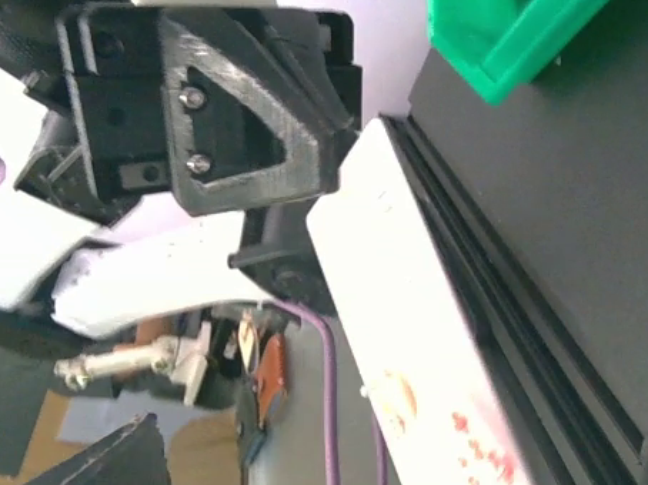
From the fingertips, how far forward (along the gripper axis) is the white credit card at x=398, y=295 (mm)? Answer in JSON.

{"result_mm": 41}

